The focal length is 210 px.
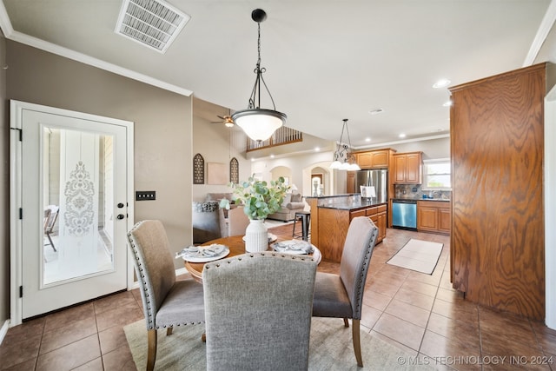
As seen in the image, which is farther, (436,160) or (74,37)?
(436,160)

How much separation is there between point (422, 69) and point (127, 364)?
398 centimetres

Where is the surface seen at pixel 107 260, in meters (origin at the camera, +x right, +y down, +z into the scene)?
(-1.96, 0.86, 2.36)

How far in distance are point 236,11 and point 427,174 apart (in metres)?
6.47

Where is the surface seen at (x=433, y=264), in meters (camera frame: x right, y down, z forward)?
(2.46, 1.26, 3.27)

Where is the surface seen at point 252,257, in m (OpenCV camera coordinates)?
(-0.10, 0.28, 0.79)

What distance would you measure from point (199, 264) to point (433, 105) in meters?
4.29

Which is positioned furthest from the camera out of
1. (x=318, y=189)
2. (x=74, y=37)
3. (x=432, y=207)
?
(x=318, y=189)

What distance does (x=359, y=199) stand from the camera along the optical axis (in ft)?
16.7

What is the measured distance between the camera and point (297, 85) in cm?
286

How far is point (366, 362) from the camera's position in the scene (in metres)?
1.48

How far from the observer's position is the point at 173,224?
2797 millimetres

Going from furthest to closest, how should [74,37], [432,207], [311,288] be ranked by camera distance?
[432,207], [74,37], [311,288]

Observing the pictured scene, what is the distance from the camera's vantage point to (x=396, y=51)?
2.11 metres

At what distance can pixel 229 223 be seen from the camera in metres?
2.56

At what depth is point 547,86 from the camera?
71.3 inches

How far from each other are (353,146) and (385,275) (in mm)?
4973

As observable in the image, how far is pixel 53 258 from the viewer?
6.79ft

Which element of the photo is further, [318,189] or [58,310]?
[318,189]

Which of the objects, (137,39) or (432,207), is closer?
(137,39)

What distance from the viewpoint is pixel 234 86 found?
2.83m

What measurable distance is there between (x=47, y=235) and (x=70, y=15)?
6.56 ft

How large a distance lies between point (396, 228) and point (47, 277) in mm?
6848
